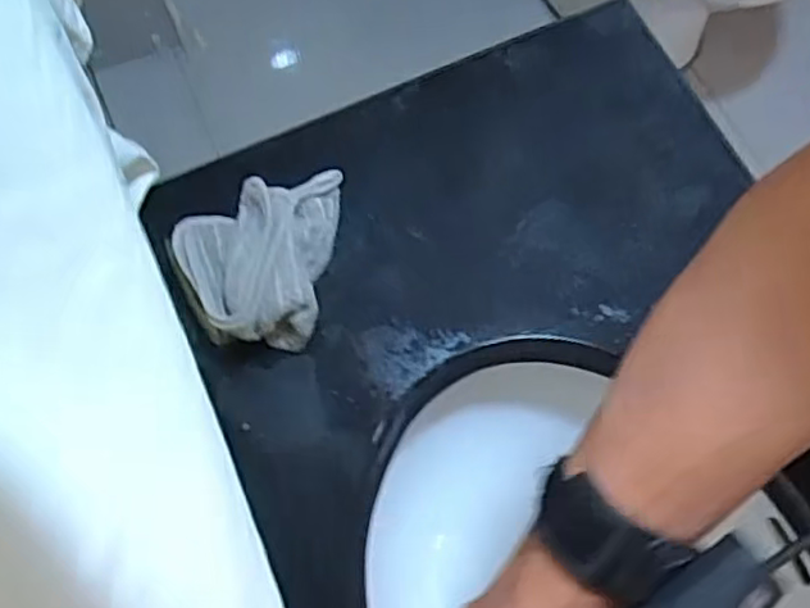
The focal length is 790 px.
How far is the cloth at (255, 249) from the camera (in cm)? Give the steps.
Edges: (256, 175), (256, 341)
True size ≈ 11.6 cm
Size in the image = 341 - 175 = 166 px
Depth = focal length · true size / size in the image = 790 · 11.6 / 166 = 55.2 cm
